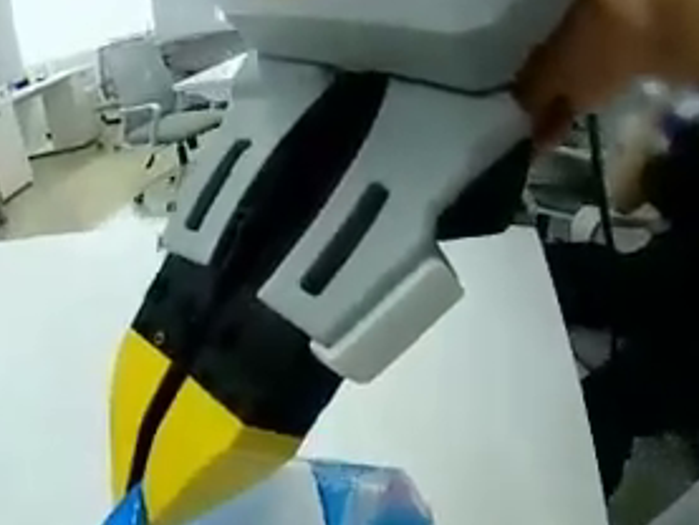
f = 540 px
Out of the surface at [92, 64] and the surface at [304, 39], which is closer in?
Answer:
the surface at [304, 39]
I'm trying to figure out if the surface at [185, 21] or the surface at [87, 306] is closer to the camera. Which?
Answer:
the surface at [87, 306]
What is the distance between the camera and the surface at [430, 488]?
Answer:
around 35.8 cm
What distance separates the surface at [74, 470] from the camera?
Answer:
around 38.7 cm
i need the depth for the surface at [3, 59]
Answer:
around 395.3 cm
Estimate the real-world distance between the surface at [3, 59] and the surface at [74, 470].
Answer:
around 512.2 cm
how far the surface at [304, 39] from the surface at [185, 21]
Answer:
around 457.0 cm
